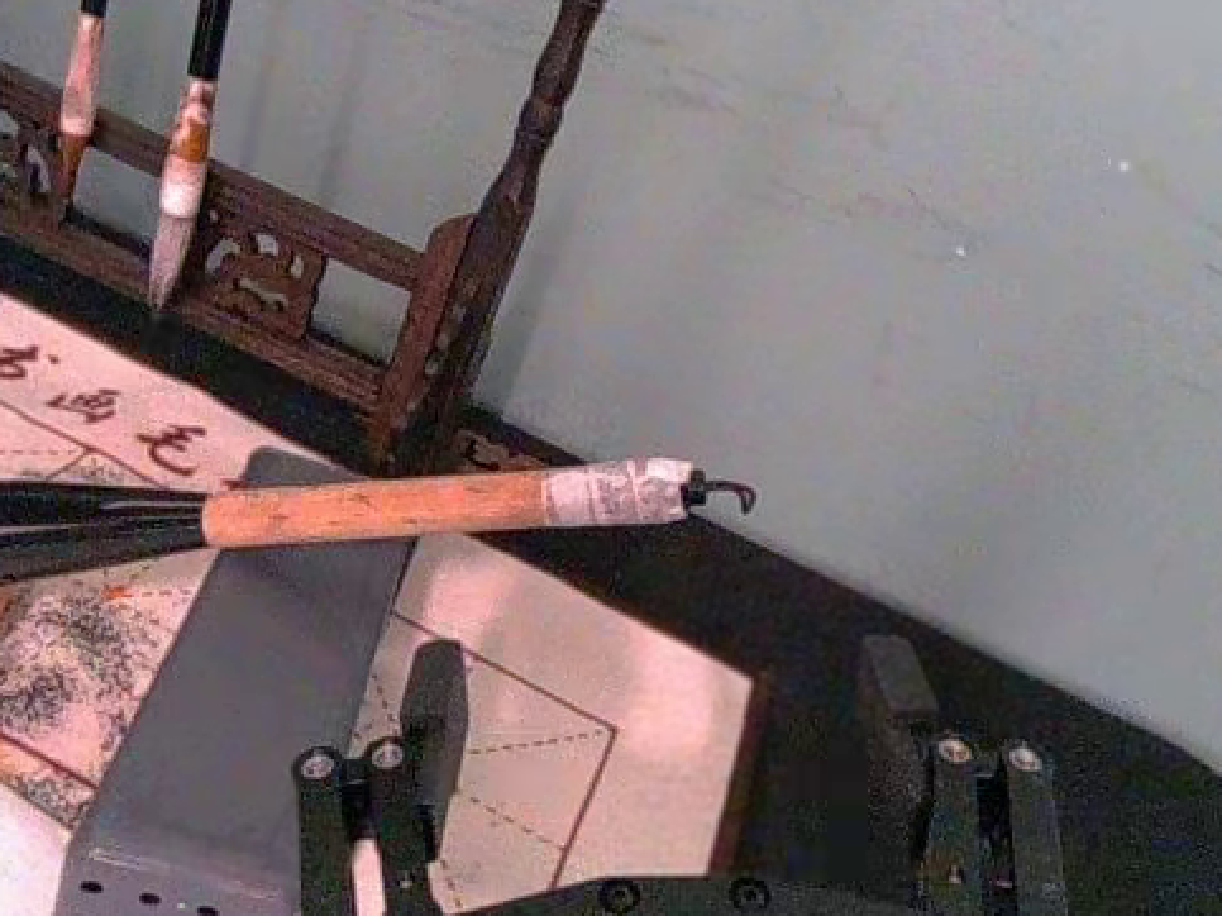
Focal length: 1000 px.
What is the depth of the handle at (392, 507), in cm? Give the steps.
Real size ≈ 11.2 cm
Edge pixels: (202, 521), (685, 488)
Size in the image = √((685 − 202)² + (521 − 488)²) = 484 px
Depth = focal length × real size ÷ size in the image = 1000 × 11.2 ÷ 484 = 23.1 cm
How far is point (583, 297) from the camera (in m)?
0.435
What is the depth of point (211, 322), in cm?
33.4
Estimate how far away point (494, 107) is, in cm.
41.5
